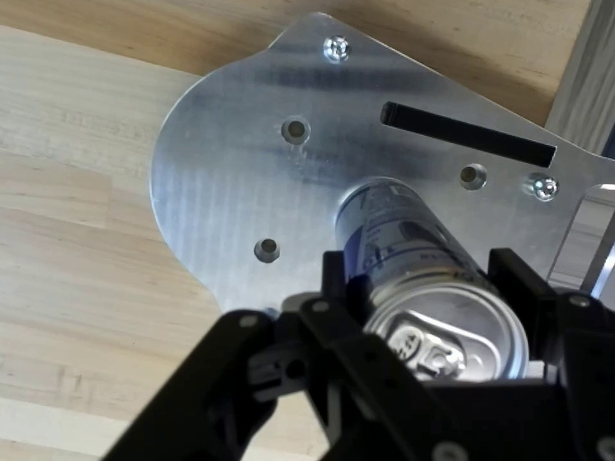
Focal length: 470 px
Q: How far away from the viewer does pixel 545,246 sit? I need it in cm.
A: 26.7 cm
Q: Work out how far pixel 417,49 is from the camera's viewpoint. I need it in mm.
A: 247 mm
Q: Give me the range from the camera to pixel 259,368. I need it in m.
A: 0.115 m
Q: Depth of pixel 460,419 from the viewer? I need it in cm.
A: 8.6 cm
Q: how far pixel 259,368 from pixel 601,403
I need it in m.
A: 0.072 m
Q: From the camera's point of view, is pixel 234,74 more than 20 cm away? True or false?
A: true
